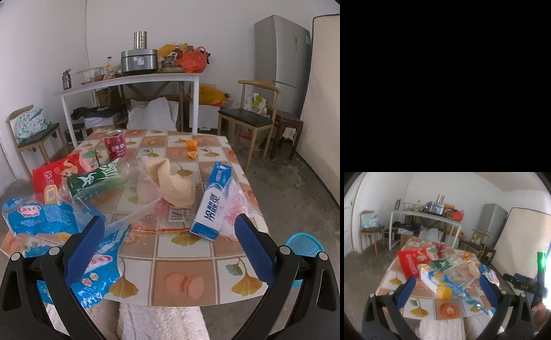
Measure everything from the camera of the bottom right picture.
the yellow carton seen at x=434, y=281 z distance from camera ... 24 centimeters
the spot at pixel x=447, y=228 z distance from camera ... 234 centimeters
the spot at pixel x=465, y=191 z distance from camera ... 183 centimeters
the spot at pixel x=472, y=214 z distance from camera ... 223 centimeters
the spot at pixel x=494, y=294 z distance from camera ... 7 centimeters
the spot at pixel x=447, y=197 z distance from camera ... 191 centimeters
